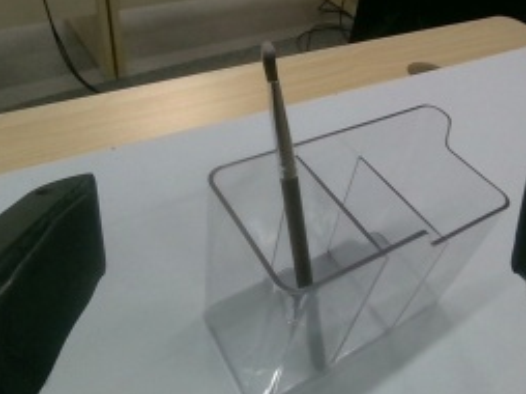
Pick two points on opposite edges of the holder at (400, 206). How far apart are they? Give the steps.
Real size ≈ 14.6 cm
Opposite edges: (205, 309), (460, 159)
Apparent size = √((460 - 205)² + (309 - 159)²) = 296 px
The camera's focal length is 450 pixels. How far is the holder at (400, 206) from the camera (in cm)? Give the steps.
Distance from the camera = focal length · real size / apparent size = 450 · 14.6 / 296 = 22.2 cm
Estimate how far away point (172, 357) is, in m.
0.218
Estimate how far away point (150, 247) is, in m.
0.263
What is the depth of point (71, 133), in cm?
36.1
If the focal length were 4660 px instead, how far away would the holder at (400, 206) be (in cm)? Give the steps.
Distance from the camera = focal length · real size / apparent size = 4660 · 14.6 / 296 = 229.9 cm
